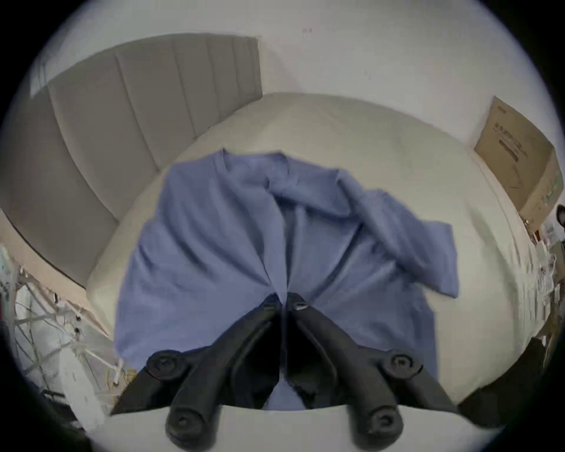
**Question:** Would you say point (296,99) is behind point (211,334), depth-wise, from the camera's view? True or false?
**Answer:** True

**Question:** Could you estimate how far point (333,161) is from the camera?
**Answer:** 11.4 inches

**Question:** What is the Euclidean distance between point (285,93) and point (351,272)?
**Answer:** 38.4 inches

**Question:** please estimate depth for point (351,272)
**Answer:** 6.3 inches

